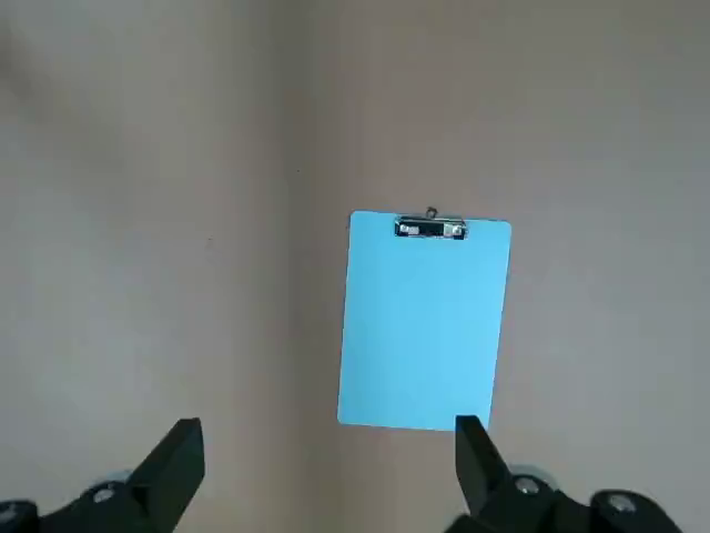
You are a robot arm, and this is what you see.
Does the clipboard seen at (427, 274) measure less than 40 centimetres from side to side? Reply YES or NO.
YES.

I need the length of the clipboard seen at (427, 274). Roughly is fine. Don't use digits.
Thirty-two centimetres.

